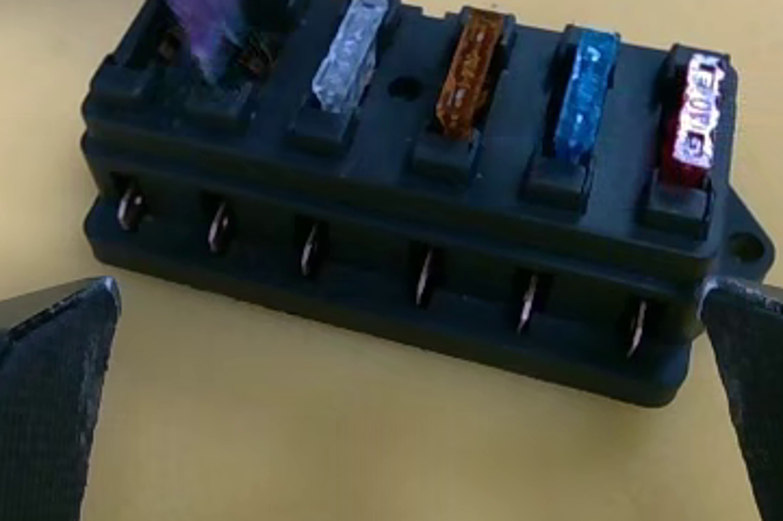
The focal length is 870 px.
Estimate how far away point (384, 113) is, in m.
0.129
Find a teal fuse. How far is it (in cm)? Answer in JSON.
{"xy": [597, 46], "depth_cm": 12.9}
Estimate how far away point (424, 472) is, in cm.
12.4
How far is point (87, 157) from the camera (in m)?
0.134
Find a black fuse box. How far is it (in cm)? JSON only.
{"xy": [482, 250], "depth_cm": 12.2}
